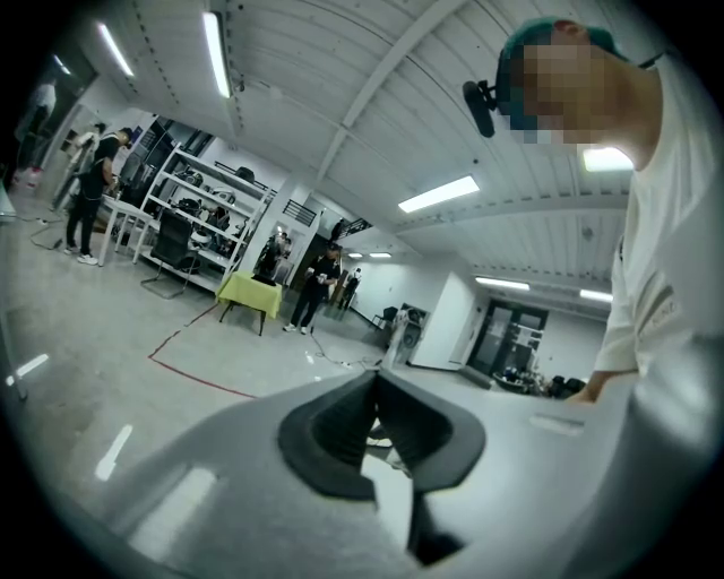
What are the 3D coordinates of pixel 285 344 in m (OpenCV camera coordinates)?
(-1.549, 1.034, 2.896)

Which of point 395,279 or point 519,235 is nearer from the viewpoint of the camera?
point 519,235

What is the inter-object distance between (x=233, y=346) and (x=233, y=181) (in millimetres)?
3371

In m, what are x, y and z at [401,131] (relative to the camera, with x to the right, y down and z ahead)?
(0.492, -2.431, 2.052)

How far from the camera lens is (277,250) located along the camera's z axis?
22.794 ft

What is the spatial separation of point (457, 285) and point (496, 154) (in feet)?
13.57

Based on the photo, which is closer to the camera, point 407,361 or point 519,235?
point 519,235

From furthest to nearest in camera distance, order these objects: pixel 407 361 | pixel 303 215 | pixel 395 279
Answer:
pixel 303 215, pixel 395 279, pixel 407 361

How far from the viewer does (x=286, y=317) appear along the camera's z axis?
4313 mm

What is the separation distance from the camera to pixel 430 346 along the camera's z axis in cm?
512.6

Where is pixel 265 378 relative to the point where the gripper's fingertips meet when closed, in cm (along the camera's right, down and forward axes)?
(-129.4, 105.8, 166.9)

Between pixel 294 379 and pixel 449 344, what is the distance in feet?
17.31

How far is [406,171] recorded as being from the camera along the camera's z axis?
286.3cm

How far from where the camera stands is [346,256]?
887.9 cm

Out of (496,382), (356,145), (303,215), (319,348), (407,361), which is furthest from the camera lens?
(303,215)

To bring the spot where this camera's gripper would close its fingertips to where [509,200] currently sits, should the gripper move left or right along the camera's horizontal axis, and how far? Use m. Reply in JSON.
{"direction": "right", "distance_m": 2.439}

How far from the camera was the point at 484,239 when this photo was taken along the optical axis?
12.144 feet

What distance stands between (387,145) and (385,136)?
0.18 m

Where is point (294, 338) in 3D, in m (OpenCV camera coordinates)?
(-1.543, 1.038, 3.295)

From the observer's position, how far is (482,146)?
167.8 cm

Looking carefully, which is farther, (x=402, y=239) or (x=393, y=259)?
(x=393, y=259)

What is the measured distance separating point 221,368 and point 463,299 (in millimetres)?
6393

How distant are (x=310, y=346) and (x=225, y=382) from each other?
6.690 ft

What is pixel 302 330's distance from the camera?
380.4cm

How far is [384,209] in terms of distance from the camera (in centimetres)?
464.5

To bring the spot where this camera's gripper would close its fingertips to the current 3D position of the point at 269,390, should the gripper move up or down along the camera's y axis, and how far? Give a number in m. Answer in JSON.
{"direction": "down", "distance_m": 1.122}

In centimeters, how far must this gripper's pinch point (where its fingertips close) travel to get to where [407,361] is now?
548.3
